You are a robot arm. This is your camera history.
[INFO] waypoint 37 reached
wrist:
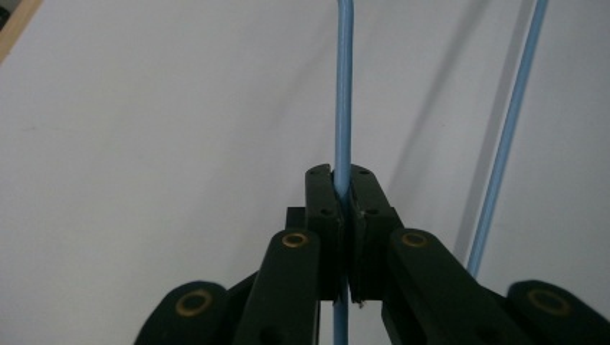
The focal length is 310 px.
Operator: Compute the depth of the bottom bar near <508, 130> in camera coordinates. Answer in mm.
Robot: Somewhere near 143 mm.
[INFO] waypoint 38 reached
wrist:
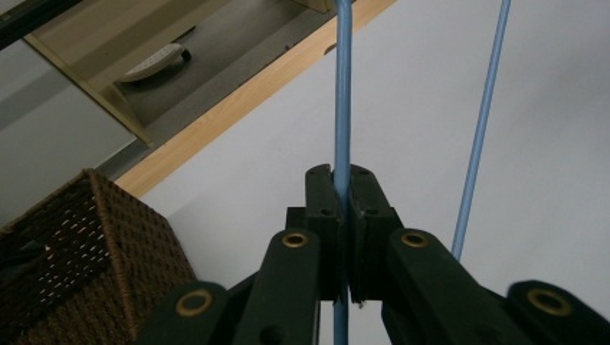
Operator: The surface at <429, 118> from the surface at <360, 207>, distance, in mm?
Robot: roughly 319 mm
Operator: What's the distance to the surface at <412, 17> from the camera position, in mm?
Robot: It's roughly 469 mm from the lens.
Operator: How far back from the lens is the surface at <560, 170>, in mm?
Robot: Depth: 288 mm.
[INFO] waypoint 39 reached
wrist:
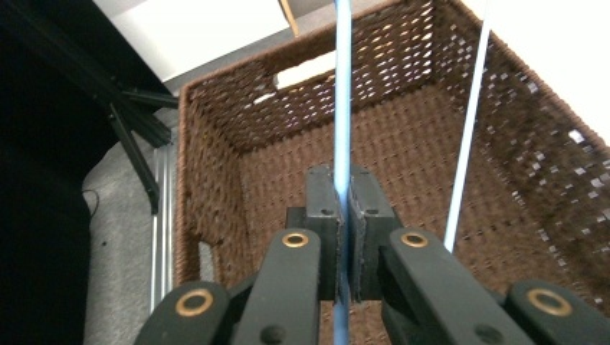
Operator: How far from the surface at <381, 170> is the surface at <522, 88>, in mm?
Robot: I'd say 142 mm.
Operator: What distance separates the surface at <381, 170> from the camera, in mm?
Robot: The depth is 320 mm.
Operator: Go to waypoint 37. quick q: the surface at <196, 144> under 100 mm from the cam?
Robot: no
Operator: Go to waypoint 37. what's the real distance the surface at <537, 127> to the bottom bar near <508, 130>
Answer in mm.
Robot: Estimated: 11 mm.
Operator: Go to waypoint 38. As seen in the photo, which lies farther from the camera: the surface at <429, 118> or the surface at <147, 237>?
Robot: The surface at <429, 118>, by depth.
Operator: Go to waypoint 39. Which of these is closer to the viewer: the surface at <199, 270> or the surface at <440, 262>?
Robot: The surface at <440, 262>, by the look of it.
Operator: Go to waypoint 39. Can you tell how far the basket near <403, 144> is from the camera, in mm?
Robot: 327 mm from the camera.
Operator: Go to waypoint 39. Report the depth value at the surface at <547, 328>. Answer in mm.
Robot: The surface at <547, 328> sits about 50 mm away.
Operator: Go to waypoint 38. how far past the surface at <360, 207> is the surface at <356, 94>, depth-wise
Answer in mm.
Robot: It's 336 mm deeper.
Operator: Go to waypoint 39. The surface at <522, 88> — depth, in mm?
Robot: That's 207 mm.
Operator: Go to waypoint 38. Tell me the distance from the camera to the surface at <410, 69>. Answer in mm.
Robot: It's 412 mm away.
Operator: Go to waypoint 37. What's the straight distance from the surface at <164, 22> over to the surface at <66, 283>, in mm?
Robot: Close to 197 mm.
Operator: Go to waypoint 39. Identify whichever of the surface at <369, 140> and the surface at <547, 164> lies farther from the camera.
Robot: I think the surface at <369, 140>.
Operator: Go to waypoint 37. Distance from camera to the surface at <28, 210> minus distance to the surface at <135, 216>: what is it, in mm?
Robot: Around 31 mm deeper.
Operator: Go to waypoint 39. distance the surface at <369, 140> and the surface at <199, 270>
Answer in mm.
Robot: It's about 216 mm.
